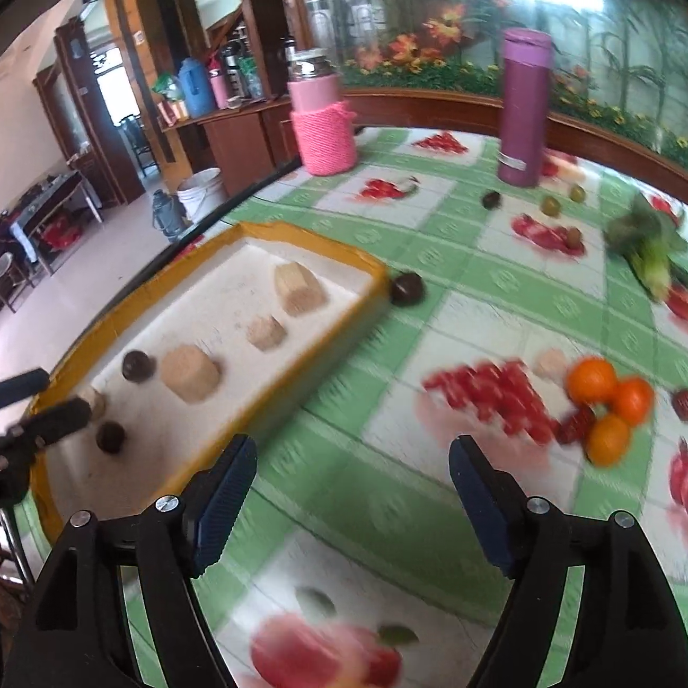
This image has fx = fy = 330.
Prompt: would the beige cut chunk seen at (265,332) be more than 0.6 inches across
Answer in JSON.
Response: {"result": true}

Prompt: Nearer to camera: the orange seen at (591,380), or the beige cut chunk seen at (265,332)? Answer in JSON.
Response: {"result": "orange"}

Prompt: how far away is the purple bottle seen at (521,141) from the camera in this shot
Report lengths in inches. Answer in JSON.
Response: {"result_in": 12}

